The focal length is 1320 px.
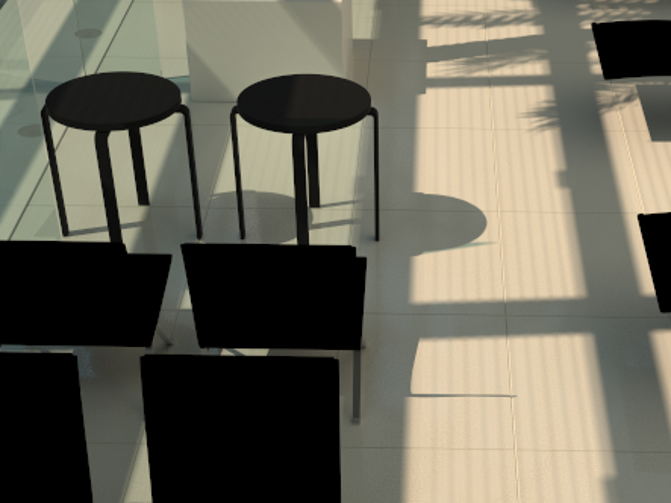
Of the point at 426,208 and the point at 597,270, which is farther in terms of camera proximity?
the point at 426,208

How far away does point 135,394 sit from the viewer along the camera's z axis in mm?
6140

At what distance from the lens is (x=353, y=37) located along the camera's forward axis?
10.1 m

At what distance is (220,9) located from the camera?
29.1 ft

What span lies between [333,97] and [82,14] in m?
2.69

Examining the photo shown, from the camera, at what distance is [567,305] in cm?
676

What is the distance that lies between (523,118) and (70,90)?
9.86 ft

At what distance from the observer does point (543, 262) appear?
23.5 ft

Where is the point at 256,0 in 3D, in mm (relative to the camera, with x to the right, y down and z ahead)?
(-474, -1496, 8806)

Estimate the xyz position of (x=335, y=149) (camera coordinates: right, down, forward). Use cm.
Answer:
(1, -60, 846)

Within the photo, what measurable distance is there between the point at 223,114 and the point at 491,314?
9.64 feet

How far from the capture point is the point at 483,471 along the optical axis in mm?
5554

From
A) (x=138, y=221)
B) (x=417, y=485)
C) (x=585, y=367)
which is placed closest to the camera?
(x=417, y=485)

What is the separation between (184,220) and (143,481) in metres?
2.38

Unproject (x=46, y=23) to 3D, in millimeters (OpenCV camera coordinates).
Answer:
(-1695, -1289, 8438)

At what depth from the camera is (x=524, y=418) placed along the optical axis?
19.3ft

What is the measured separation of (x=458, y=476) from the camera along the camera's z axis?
553 centimetres

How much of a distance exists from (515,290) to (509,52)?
131 inches

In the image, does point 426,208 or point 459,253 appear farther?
point 426,208

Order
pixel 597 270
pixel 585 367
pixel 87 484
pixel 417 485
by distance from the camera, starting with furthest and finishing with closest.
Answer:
1. pixel 597 270
2. pixel 585 367
3. pixel 417 485
4. pixel 87 484

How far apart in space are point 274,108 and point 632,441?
2.53 metres

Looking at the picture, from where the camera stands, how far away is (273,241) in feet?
24.4

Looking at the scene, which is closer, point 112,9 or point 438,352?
point 438,352
